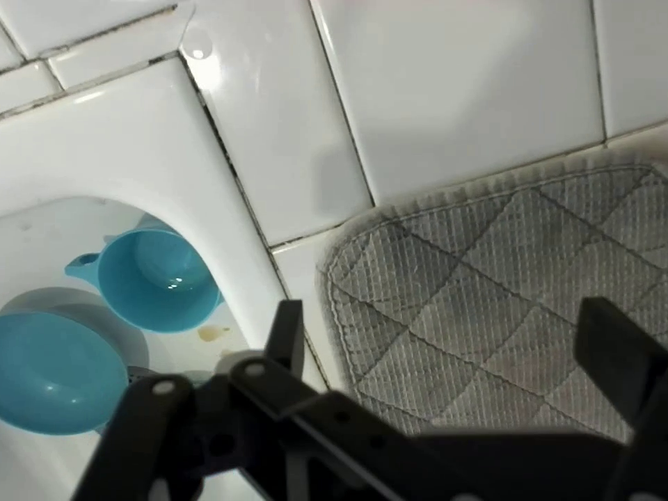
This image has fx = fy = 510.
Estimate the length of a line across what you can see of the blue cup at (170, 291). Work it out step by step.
True size: about 9.8 cm
Endpoints: (108, 242), (205, 319)
Size in the image = sqrt((205 - 108)^2 + (319 - 242)^2) = 124 px
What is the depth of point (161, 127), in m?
0.222
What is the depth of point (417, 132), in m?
0.230
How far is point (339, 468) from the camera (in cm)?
8.4
